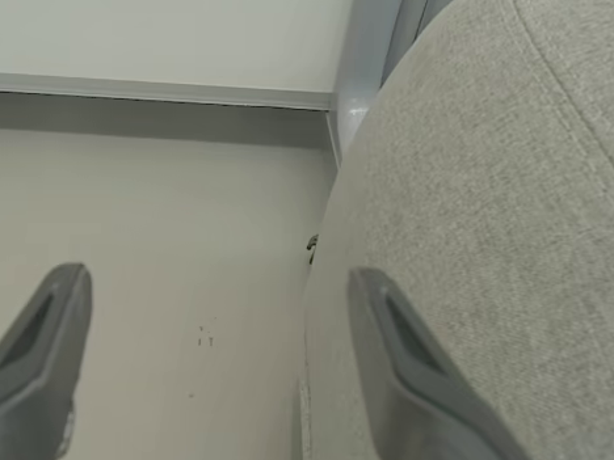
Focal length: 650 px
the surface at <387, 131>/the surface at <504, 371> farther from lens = The surface at <387, 131>
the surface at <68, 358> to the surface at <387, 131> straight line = 8.0 inches
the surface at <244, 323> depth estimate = 20.6 inches
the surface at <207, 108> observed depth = 28.7 inches
